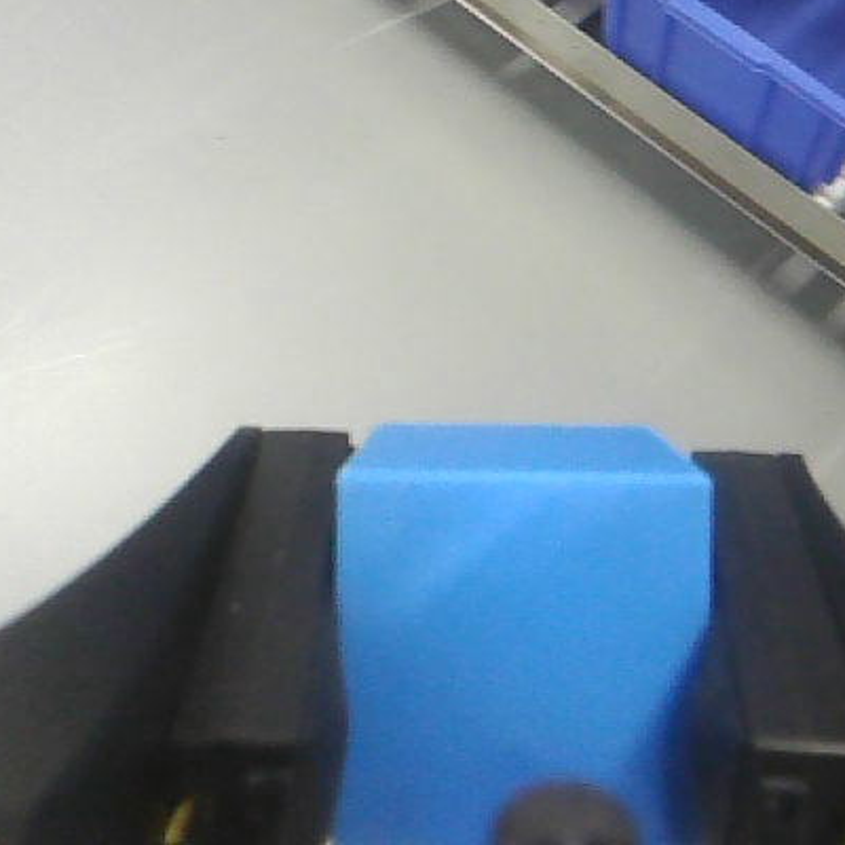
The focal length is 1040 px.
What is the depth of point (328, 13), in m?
1.56
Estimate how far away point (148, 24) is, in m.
1.54
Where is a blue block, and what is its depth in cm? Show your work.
Position in the image: (527, 565)
Edge pixels: (523, 788), (525, 426)
Size in pixels = sqrt((525 - 523)**2 + (788 - 426)**2) = 362 px
Physical size ~ 3.7 cm
Distance from the camera = focal length * physical size / size in pixels = 1040 * 3.7 / 362 = 10.6 cm
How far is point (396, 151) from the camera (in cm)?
140.4
